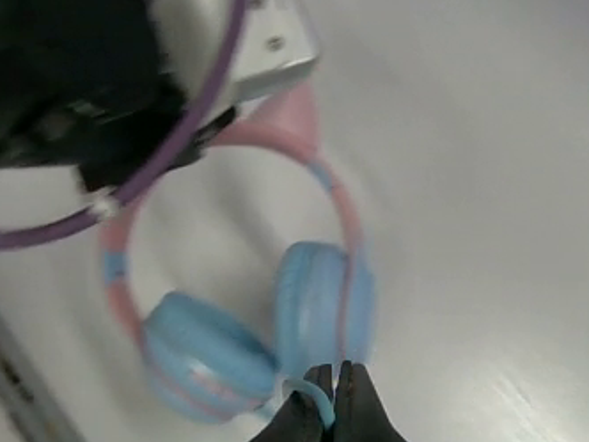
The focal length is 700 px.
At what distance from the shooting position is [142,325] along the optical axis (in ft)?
1.538

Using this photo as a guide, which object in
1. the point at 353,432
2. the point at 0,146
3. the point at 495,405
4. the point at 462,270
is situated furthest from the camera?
the point at 462,270

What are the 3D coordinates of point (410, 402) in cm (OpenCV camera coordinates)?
(8.7, 13.5, 51.1)

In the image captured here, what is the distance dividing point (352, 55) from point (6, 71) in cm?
41.4

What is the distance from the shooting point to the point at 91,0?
25.0 centimetres

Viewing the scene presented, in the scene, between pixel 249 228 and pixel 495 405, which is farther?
pixel 249 228

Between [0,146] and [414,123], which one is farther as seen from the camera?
[414,123]

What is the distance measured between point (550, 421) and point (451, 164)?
0.221 meters

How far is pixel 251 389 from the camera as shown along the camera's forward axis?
0.447m

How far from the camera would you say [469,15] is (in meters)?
0.629

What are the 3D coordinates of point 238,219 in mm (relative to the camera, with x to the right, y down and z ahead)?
(-43, -1, 571)

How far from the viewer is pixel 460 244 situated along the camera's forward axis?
1.816 feet

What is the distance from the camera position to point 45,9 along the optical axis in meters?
0.237

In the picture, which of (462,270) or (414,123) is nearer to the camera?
(462,270)

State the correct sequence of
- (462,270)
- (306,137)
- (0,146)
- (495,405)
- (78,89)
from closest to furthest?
(78,89) < (0,146) < (306,137) < (495,405) < (462,270)

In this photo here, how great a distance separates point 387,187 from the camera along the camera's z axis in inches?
22.59

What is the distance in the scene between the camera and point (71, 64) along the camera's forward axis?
0.787ft

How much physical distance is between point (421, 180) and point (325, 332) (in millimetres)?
201

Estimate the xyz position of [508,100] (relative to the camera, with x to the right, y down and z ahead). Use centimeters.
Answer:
(18.3, -10.3, 59.7)

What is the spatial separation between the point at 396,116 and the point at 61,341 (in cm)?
32.2

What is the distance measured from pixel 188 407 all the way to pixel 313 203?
0.650 feet

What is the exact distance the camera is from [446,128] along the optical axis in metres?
0.590

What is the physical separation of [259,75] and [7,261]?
1.120ft
